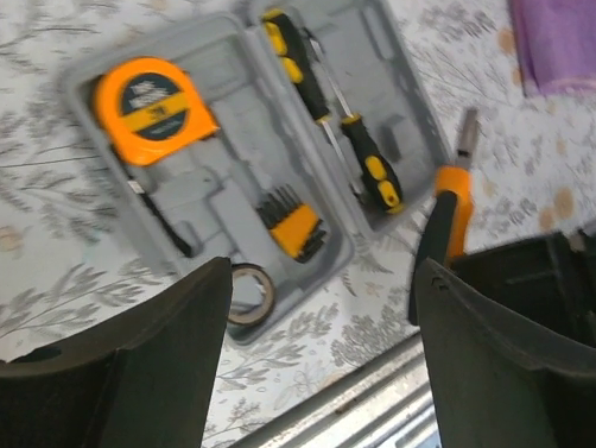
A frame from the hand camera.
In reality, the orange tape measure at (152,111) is 2 inches wide.
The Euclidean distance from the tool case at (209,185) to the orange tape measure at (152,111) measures 2 inches.
